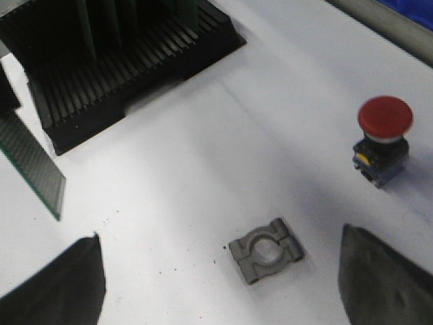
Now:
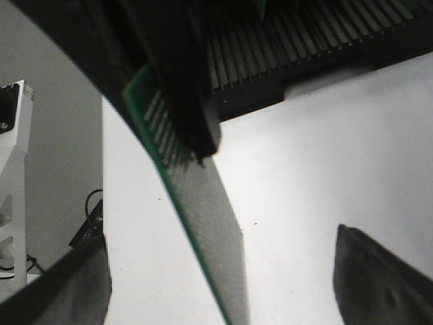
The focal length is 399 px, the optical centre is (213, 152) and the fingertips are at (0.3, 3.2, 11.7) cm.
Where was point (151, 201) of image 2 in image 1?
[27, 221]
